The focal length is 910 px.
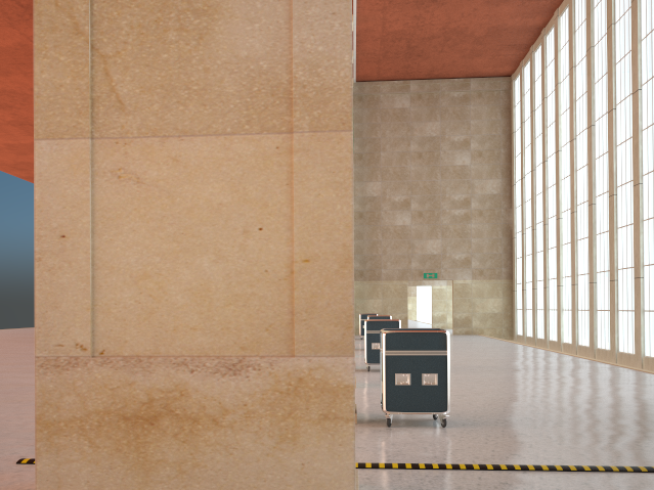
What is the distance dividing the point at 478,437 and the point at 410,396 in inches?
56.5

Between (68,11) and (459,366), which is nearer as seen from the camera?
(68,11)

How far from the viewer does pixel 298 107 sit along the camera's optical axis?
845cm

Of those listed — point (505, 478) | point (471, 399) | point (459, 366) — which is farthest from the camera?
point (459, 366)

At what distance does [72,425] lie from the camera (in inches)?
327

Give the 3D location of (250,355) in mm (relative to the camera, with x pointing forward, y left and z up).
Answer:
(8337, 712, -1026)

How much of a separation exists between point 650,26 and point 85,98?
30.1 meters

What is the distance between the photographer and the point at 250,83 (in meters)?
8.51

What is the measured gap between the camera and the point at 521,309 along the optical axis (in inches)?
2336

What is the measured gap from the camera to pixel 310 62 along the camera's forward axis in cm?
848

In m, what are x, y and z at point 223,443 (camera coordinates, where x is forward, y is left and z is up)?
(8.25, 0.95, -1.84)

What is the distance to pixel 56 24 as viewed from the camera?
8.57 m

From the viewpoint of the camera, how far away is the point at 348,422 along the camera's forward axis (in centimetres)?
824

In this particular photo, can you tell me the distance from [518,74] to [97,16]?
54421mm

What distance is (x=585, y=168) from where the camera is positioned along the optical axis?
142 ft

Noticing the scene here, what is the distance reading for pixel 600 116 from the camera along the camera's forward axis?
135 ft

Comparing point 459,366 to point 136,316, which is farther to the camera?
point 459,366

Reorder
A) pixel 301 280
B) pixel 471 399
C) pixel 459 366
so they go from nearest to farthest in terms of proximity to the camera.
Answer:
pixel 301 280, pixel 471 399, pixel 459 366

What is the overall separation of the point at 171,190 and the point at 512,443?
21.9 feet

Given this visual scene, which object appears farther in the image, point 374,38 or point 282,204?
point 374,38

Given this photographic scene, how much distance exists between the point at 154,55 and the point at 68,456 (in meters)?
3.88

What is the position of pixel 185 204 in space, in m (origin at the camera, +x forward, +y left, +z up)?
(8.45, 1.33, 0.38)

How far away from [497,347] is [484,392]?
23066 mm
